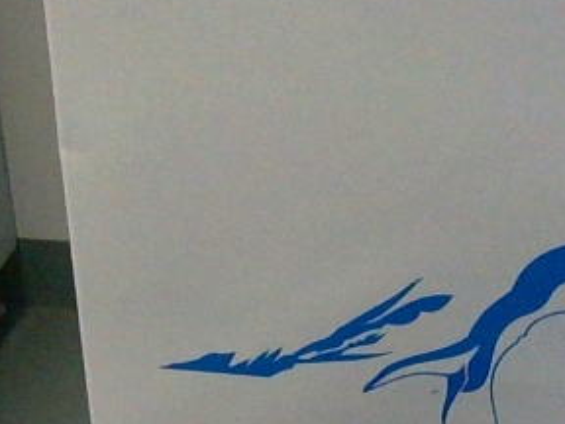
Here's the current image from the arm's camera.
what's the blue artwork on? the pale flat panel
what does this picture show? A close view of a pale, flat panel with blue artwork printed on its lower part, including what looks like a bird's head with a long beak.
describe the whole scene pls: A large pale grey-white surface fills most of the view, with blue graphics near the bottom and lower right. To its left is a narrow strip of background with a light wall, a dark band along its base and a grey floor. The image is a bit grainy and dim.
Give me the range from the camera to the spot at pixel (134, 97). 27.4 cm.
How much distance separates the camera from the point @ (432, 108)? 26.5 cm.
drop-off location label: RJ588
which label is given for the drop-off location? The drop-off location label is RJ588.
